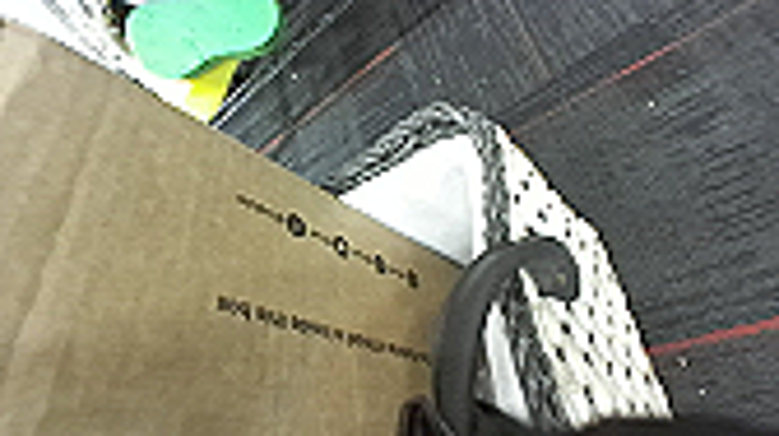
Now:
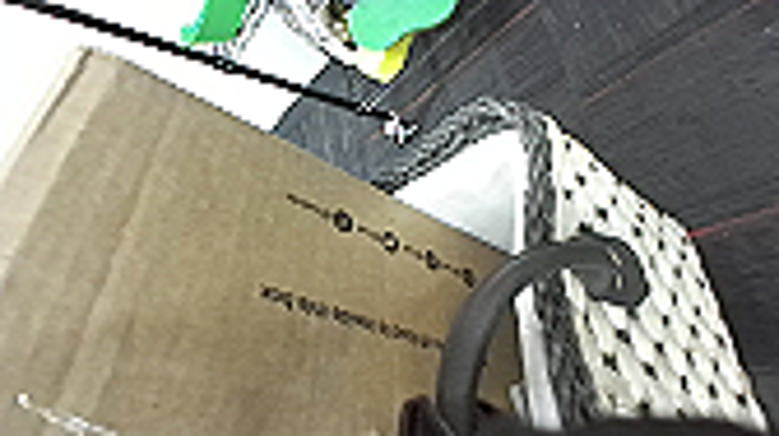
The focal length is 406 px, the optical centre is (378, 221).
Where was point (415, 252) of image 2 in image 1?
[364, 257]
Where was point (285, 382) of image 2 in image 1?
[246, 399]
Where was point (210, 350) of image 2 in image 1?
[165, 370]
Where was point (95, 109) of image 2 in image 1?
[11, 89]
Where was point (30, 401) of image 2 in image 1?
out of view
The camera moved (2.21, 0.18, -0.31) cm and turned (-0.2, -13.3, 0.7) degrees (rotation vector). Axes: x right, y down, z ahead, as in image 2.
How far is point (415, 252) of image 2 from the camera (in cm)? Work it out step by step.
In image 1: (364, 257)
Lens distortion: small
With the camera's turn undone = (364, 257) rotated by (0.2, 13.3, -0.7) degrees = (460, 256)
Shift in x = 460 − 415 = 45 px
Pixels from centre = 460 − 378 = 82 px
Depth = (focal length × move right − pixels from centre × move ahead) ÷ shift = (406 × 2.21 − 82 × (-0.31)) ÷ 45 = (897.26 − (-25.42)) ÷ 45 = 922.68 ÷ 45 = 20.5 cm
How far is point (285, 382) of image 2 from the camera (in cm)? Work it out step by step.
In image 1: (246, 399)
Lens distortion: small
With the camera's turn undone = (246, 399) rotated by (0.2, 13.3, -0.7) degrees = (347, 390)
Shift in x = 347 − 285 = 62 px
Pixels from centre = 347 − 378 = -31 px
Depth = (focal length × move right − pixels from centre × move ahead) ÷ shift = (406 × 2.21 − (-31) × (-0.31)) ÷ 62 = (897.26 − 9.61) ÷ 62 = 887.65 ÷ 62 = 14.3 cm
